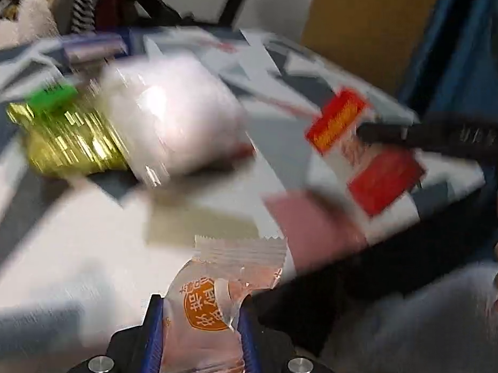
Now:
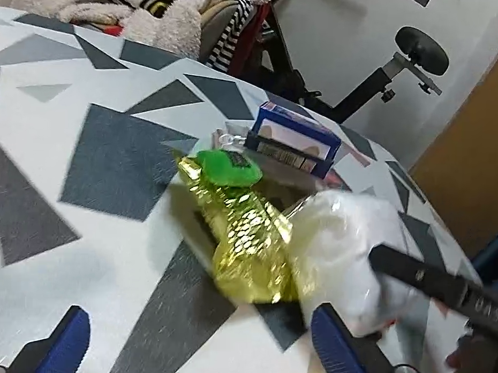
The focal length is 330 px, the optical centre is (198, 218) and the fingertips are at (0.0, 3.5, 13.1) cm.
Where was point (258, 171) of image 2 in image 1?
[72, 88]
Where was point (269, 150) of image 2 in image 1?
[77, 69]
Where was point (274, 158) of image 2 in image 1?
[84, 73]
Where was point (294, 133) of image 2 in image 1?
[91, 48]
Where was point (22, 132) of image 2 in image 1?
out of view
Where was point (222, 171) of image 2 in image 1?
[42, 101]
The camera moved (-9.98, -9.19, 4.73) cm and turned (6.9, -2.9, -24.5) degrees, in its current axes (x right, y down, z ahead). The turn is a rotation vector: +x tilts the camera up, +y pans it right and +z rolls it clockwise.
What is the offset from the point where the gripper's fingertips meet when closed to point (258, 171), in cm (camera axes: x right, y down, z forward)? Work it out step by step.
Same point in image 1: (72, 88)
Lens distortion: too large to triangulate
Estimated depth ≈ 25.0 cm
Right of the camera ≈ 4.7 cm
Down from the camera ≈ -3.6 cm
Offset = (right, down, depth) − fingertips = (4.7, -3.6, 25.0) − (0.0, 3.5, 13.1) = (4.7, -7.1, 11.9) cm
Would the fingertips close on that exact spot? no
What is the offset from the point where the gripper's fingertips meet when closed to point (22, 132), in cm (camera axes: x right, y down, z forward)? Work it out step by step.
Same point in image 1: out of view, so can't triangulate
Estimated depth ≈ 24.2 cm
Right of the camera ≈ -14.7 cm
Down from the camera ≈ -7.2 cm
Offset = (right, down, depth) − fingertips = (-14.7, -7.2, 24.2) − (0.0, 3.5, 13.1) = (-14.7, -10.7, 11.1) cm
Would the fingertips close on that exact spot? no
